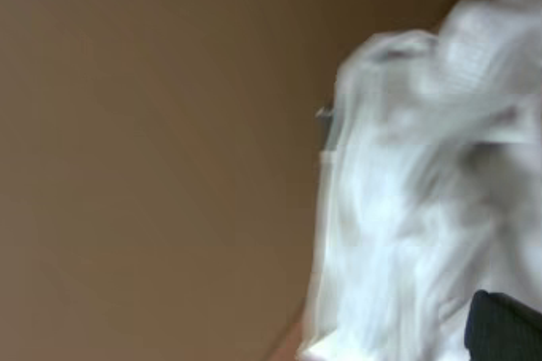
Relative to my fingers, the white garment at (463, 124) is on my right.
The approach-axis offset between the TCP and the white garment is twelve centimetres.
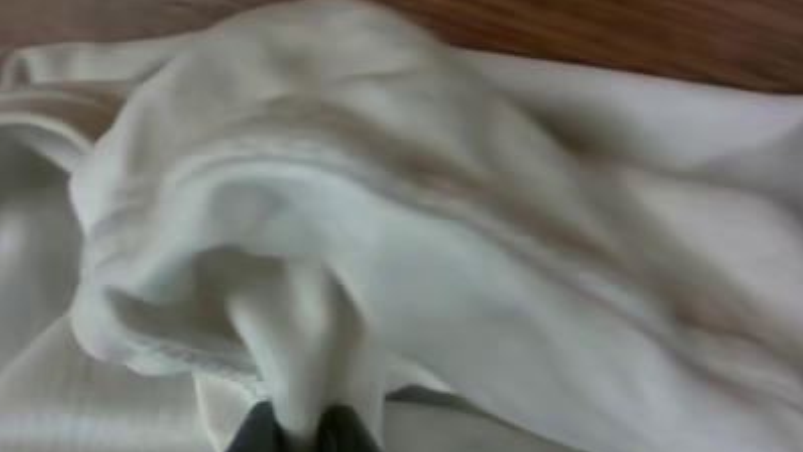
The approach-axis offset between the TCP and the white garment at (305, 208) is two centimetres.
